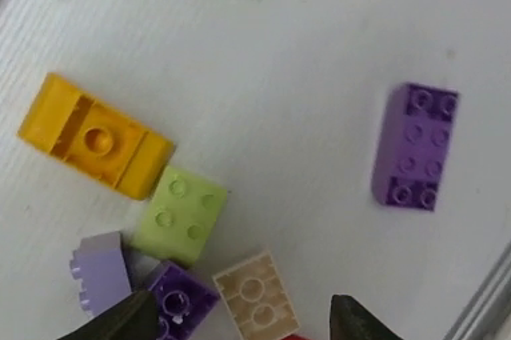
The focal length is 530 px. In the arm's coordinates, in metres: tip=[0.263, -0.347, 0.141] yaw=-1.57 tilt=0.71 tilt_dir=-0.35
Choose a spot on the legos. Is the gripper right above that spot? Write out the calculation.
Legos: at (180, 214)
Spot straight below the gripper: (187, 236)
Offset right in the image ≈ -0.003 m
Offset up in the image ≈ 0.011 m
Image right, in the arm's axes = (cos(yaw), sin(yaw)) = (cos(-1.57), sin(-1.57)) = (0.001, -1.000)
Image up, in the arm's axes = (-sin(yaw), cos(yaw)) = (1.000, 0.001)
Move = offset right × image right + offset up × image up = -0.003 × (0.001, -1.000) + 0.011 × (1.000, 0.001) = (0.011, 0.003) m
New position = tip + move = (0.263, -0.347) + (0.011, 0.003) = (0.274, -0.344) m
Length of the move = √(0.011² + 0.003²) = 0.011 m
Lined up (within 0.02 m)? 0.011 < 0.02, so yes
